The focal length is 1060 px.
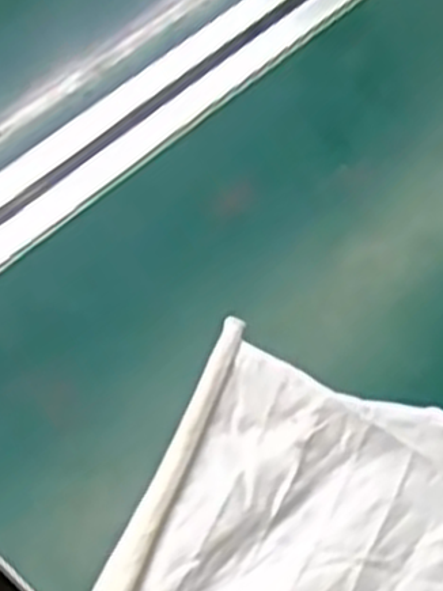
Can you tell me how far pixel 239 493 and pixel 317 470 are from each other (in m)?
0.030

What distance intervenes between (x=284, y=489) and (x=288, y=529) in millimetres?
14

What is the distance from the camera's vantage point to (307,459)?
0.384 m

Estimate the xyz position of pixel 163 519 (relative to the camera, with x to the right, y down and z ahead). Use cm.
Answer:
(-2.0, 7.9, 37.2)

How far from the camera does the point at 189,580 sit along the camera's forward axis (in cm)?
36.0

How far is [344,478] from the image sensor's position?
14.94 inches

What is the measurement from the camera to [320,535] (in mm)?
368

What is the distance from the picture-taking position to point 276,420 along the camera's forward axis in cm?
39.4

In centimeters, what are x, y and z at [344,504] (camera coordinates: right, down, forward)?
(4.4, 7.5, 37.4)

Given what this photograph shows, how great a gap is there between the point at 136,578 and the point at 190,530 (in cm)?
2.4

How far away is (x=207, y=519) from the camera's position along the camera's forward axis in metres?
0.372

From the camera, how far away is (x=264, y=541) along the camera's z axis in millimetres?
369

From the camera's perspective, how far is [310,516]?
375 millimetres

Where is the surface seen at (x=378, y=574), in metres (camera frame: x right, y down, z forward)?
(0.054, 0.096, 0.359)

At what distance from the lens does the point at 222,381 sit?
15.77 inches
